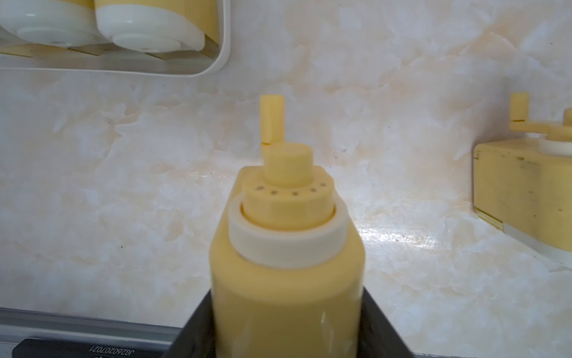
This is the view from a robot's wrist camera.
Operator: Guess how far the spot at (235, 286) is from the lens.
Robot: 6.7cm.
Operator: Distance of the held sharpener located at (285, 241) from the lens?
Robot: 6.5cm.
Operator: Is the spot at (129, 62) at less than 13cm from the camera? Reply YES or NO.
Robot: NO.
Operator: Is the camera more than 10cm away from the spot at (337, 328)? Reply YES or NO.
Robot: NO.
Operator: distance from camera to the spot at (16, 249)?
Robot: 25.9cm.
Operator: Would you say the spot at (449, 132) is behind the spot at (36, 267), depth-wise, from the camera's view? Reply YES or NO.
Robot: NO.
